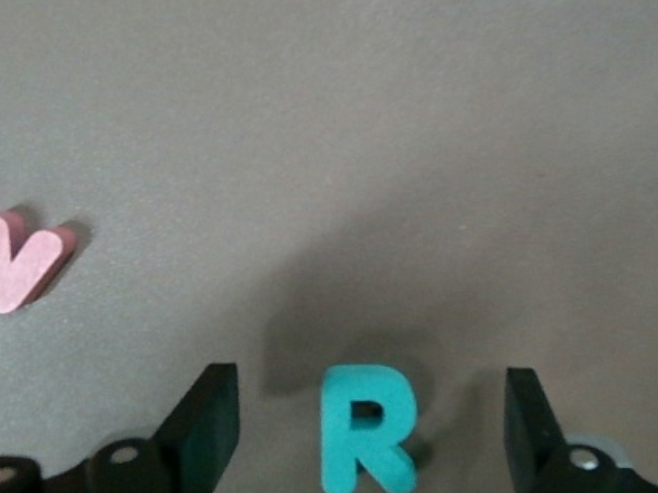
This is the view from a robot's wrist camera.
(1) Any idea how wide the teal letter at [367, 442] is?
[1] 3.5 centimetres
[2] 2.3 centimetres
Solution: 2
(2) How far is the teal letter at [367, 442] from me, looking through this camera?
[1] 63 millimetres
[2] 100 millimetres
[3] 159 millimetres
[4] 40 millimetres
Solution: 3
